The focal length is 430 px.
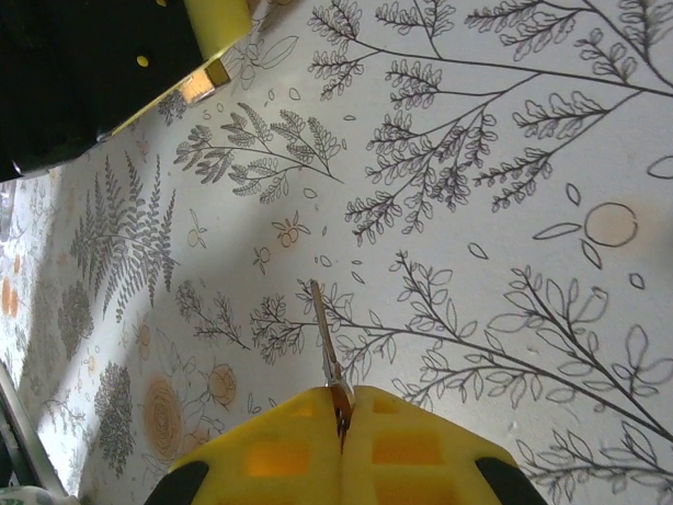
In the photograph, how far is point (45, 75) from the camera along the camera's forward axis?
105 mm

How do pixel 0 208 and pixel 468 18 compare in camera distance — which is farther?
pixel 0 208

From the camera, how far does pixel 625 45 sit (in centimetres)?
8.4

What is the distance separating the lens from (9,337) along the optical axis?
43.0 centimetres

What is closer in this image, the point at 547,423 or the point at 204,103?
the point at 547,423

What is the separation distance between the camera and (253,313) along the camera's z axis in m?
0.160

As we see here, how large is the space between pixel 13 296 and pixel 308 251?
1.393 ft

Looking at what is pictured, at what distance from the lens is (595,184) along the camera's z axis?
8.6cm

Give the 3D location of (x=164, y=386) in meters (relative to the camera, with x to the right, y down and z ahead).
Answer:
(-0.082, 0.064, 0.204)

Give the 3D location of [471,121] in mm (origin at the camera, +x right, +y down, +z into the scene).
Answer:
(33, -32, 105)

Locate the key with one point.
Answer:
(327, 337)

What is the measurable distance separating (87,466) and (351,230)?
25.7 centimetres

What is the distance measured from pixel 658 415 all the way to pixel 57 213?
385mm

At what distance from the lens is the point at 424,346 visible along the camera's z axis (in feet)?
0.364

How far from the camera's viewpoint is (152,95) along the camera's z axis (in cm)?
11.6

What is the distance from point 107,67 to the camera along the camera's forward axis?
0.108 metres

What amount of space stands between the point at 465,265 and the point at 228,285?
10.1 centimetres

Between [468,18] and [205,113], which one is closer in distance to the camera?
[468,18]
